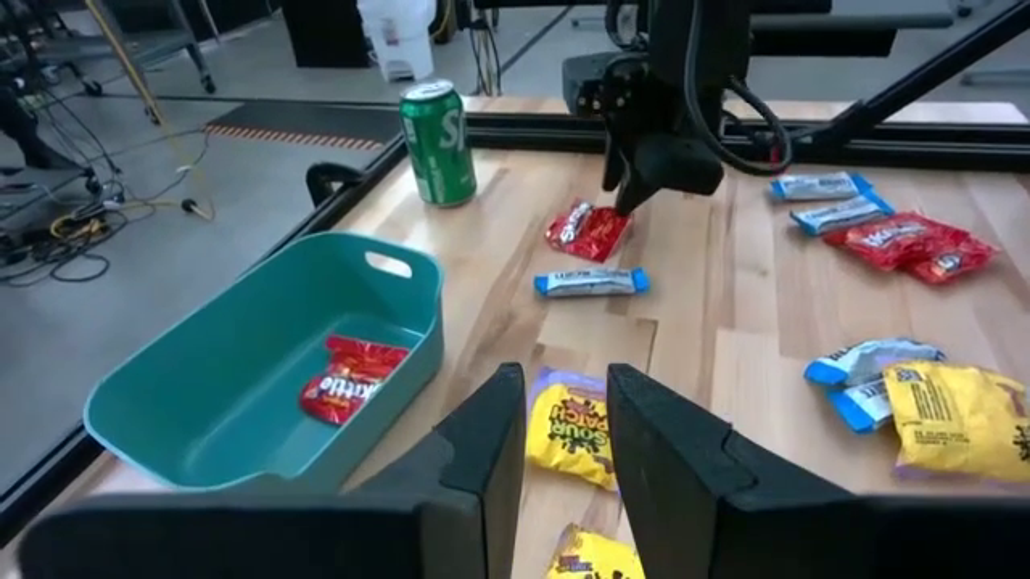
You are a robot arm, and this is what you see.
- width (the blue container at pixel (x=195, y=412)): 22 centimetres
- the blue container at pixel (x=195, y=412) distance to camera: 36 centimetres
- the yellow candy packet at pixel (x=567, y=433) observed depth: 32 centimetres
